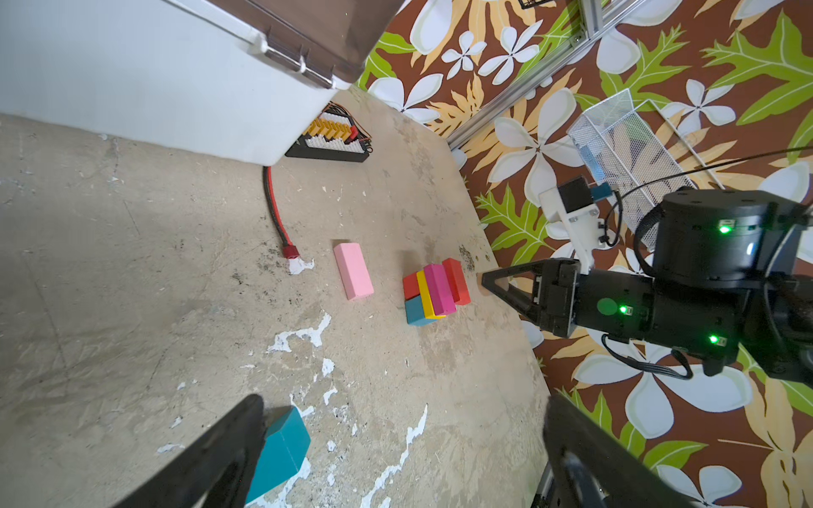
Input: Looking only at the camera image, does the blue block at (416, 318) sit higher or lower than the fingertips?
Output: higher
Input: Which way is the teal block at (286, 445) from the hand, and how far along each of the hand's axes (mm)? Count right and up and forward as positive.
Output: [-79, -110, 57]
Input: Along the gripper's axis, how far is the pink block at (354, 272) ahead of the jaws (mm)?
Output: 216
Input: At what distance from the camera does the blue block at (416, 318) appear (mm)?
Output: 371
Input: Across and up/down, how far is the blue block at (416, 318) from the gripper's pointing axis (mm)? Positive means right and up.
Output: [19, -152]
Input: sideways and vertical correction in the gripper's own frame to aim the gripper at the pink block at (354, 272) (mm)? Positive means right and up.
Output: [-53, -76]
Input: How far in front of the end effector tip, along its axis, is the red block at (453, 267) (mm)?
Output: 290
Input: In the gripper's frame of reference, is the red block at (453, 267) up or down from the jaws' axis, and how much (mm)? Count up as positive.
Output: -113
